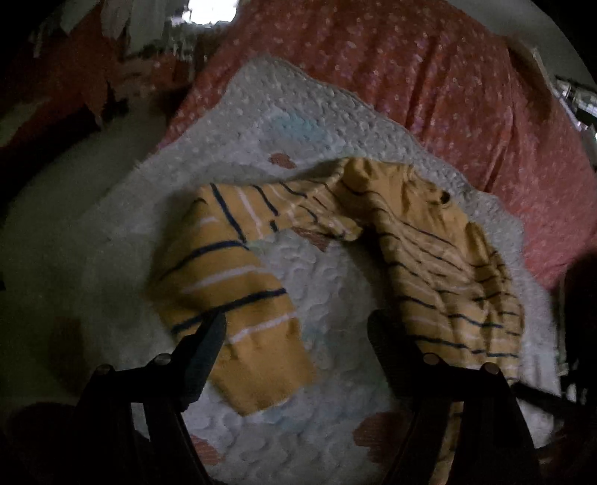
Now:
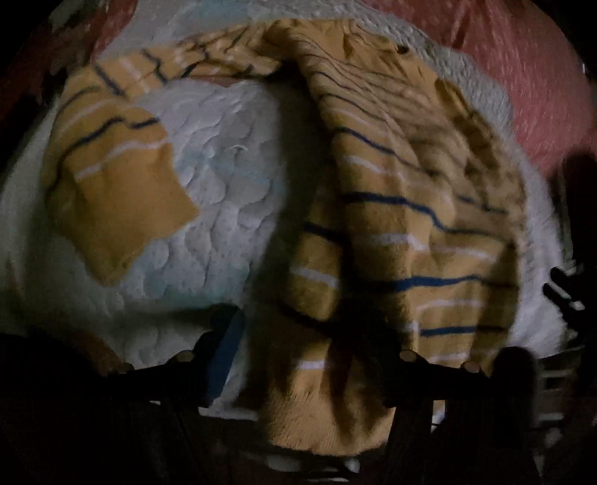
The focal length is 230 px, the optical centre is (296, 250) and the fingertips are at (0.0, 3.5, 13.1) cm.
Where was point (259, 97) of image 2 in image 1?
[351, 273]
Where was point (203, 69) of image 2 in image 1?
[303, 222]
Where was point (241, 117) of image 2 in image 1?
[342, 297]
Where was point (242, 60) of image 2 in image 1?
[333, 218]
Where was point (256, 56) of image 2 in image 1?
[342, 213]
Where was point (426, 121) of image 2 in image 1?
[458, 282]
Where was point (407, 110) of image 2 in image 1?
[445, 278]
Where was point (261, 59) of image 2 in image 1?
[347, 221]
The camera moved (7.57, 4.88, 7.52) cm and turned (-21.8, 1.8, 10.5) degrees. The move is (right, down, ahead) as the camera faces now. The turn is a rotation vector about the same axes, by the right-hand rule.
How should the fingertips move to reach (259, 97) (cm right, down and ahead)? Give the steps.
In image 1: (351, 273)
Lens distortion: too large to triangulate
Depth by eye ≈ 15.8 cm
Right of the camera ≈ -3.0 cm
Down from the camera ≈ -12.7 cm
From the fingertips = (right, down, depth) − fingertips = (-3.0, -12.7, 15.8) − (0.0, 3.5, 13.1) = (-3.0, -16.2, 2.7) cm
Between the fingers? no
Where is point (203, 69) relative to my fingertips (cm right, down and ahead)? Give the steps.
In image 1: (303, 222)
Lens distortion: too large to triangulate
Depth by eye ≈ 15.4 cm
Right of the camera ≈ -8.8 cm
Down from the camera ≈ -17.2 cm
From the fingertips = (right, down, depth) − fingertips = (-8.8, -17.2, 15.4) − (0.0, 3.5, 13.1) = (-8.8, -20.7, 2.3) cm
Between the fingers? no
